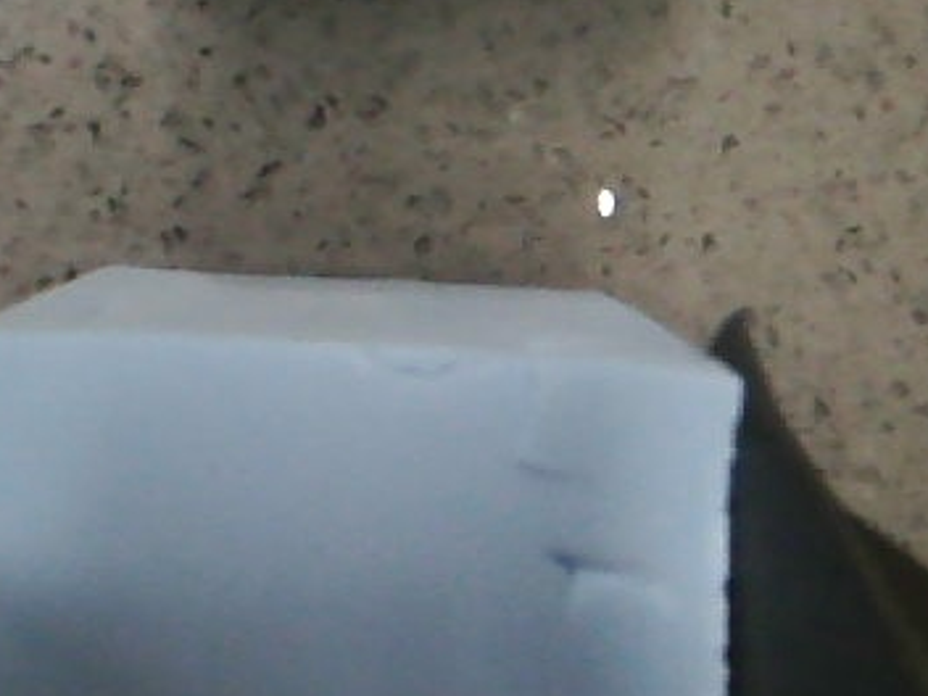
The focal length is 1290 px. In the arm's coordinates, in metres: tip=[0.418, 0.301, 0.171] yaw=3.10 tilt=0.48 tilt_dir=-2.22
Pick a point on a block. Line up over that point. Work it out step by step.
Block: at (322, 552)
Spot straight below the gripper: (333, 521)
Offset right in the picture: about -0.007 m
Offset up in the picture: about 0.003 m
Picture right, in the arm's axes = (cos(yaw), sin(yaw)) = (cos(3.10), sin(3.10)) = (-0.999, 0.042)
Picture up, in the arm's axes = (-sin(yaw), cos(yaw)) = (-0.042, -0.999)
Move = offset right * picture right + offset up * picture up = -0.007 * (-0.999, 0.042) + 0.003 * (-0.042, -0.999) = (0.007, -0.003) m
Goal = tip + move = (0.418, 0.301) + (0.007, -0.003) = (0.425, 0.298) m
Distance to move = sqrt(0.007^2 + (-0.003)^2) = 0.008 m
Lined up already (within 0.02 m)? 0.008 < 0.02, so yes
